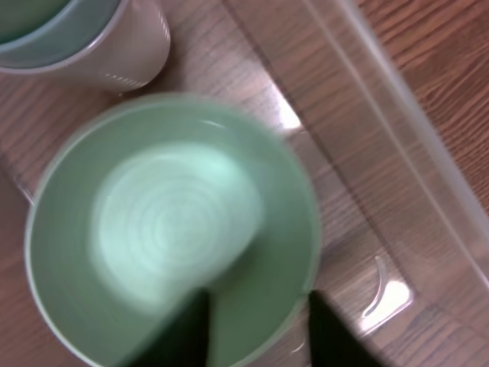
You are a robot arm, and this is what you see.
**How far do the fingertips need to slide left or right to match up with the teal cup @ column 57, row 40?**
left 5.8 centimetres

**Distance the end effector must still advance to draw level with the teal cup @ column 57, row 40?**
3.3 centimetres

**To get the teal cup @ column 57, row 40 straight ahead of the gripper, up or down in its camera view?**
up

